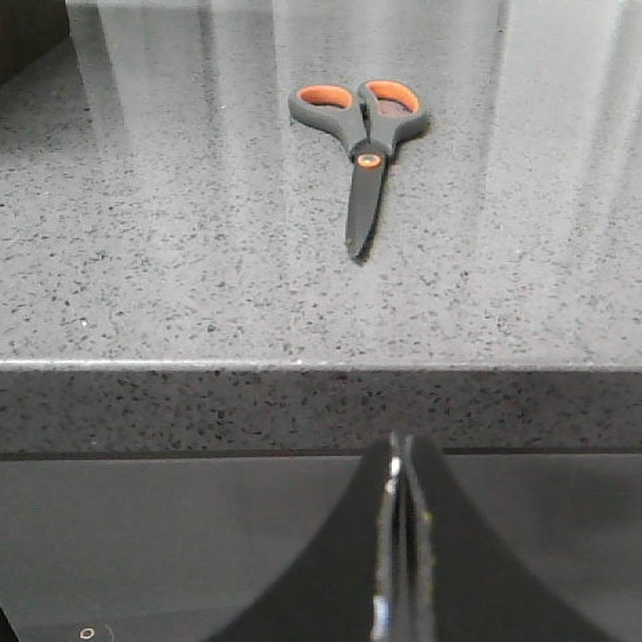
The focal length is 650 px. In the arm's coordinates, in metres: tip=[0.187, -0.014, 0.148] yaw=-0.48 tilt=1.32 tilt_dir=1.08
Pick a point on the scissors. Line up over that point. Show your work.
Scissors: pixel (388, 123)
Going straight down, the gripper lands at: (401, 624)
Gap right in the picture ≈ -0.002 m
Gap up in the picture ≈ 0.273 m
Picture right, in the arm's axes = (cos(yaw), sin(yaw)) = (cos(-0.48), sin(-0.48)) = (0.887, -0.462)
Picture up, in the arm's axes = (-sin(yaw), cos(yaw)) = (0.462, 0.887)
Move = gap right × picture right + gap up × picture up = -0.002 × (0.887, -0.462) + 0.273 × (0.462, 0.887) = (0.124, 0.243) m
Target = tip + move = (0.187, -0.014) + (0.124, 0.243) = (0.311, 0.229) m
Length of the move = √(0.124² + 0.243²) = 0.273 m
Lined up already (within 0.02 m)? 0.273 ≥ 0.02, so no
